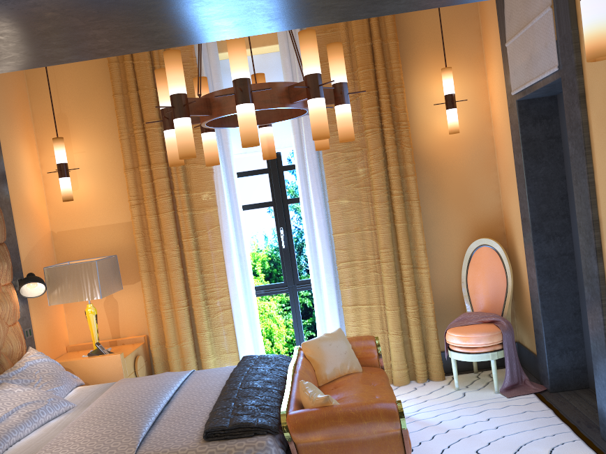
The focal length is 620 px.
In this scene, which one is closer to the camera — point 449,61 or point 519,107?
point 519,107

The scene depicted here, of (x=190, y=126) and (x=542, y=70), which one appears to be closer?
(x=190, y=126)

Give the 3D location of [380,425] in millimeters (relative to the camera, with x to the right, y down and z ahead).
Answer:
(381, 983, 3029)

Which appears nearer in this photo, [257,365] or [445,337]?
[257,365]

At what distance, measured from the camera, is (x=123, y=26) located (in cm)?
143

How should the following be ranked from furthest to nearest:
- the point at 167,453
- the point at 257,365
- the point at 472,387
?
the point at 472,387 → the point at 257,365 → the point at 167,453

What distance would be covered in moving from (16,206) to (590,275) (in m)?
4.17

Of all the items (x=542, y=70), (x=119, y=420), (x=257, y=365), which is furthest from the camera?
(x=257, y=365)

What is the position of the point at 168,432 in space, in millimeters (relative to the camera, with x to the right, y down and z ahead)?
(-712, 1087, 3261)

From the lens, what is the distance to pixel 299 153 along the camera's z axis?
5.23 meters

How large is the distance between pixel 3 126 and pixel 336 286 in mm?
2957

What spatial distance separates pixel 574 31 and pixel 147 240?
3.58 m

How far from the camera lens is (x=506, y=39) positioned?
444cm

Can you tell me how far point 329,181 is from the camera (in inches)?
204

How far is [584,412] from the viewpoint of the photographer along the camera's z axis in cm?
409

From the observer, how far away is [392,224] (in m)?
5.18

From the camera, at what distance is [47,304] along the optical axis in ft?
17.0

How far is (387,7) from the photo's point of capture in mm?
1567

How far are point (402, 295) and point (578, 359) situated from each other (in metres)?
1.44

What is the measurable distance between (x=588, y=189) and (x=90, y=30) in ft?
9.38

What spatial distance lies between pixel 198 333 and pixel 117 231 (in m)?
1.15

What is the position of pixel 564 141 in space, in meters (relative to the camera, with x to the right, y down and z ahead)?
(1.86, -0.61, 4.40)

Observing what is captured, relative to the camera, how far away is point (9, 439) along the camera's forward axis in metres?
3.34
